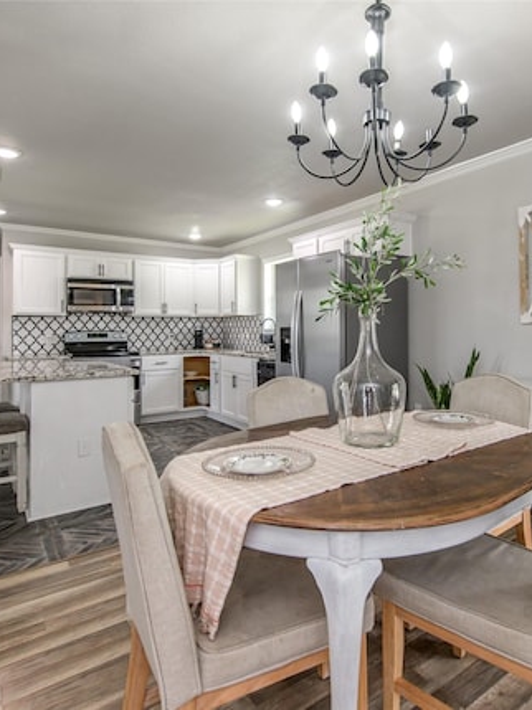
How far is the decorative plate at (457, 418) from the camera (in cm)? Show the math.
Edges: (413, 415), (491, 423)
True size ≈ 32.6 cm
Size in the image = sqrt((491 - 413)^2 + (423 - 415)^2) = 78 px
Focal length ≈ 470 px
Depth = focal length * true size / size in the image = 470 * 32.6 / 78 = 196.4 cm
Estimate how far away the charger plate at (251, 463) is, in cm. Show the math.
Edges: (202, 466), (314, 457)
True size ≈ 32.9 cm
Size in the image = sqrt((314 - 202)^2 + (466 - 457)^2) = 112 px
Depth = focal length * true size / size in the image = 470 * 32.9 / 112 = 138.1 cm
